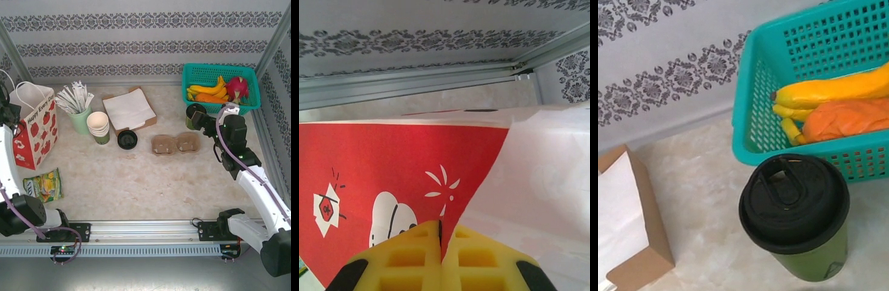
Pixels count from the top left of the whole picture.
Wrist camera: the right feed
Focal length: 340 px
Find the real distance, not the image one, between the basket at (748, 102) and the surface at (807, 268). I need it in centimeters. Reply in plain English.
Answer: About 19.4 cm apart.
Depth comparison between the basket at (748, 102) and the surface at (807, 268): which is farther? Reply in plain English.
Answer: The basket at (748, 102), I'd say.
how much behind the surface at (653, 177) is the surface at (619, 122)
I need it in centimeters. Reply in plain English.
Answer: Close to 8.7 cm.
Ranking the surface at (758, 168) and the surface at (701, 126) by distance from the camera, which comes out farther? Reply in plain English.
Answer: the surface at (701, 126)
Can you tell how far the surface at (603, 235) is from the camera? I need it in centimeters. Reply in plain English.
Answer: The surface at (603, 235) sits about 42.0 cm away.
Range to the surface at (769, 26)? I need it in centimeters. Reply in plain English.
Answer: Maybe 48.3 cm.
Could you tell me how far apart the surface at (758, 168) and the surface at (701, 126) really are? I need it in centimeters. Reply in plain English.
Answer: My estimate is 30.8 cm.
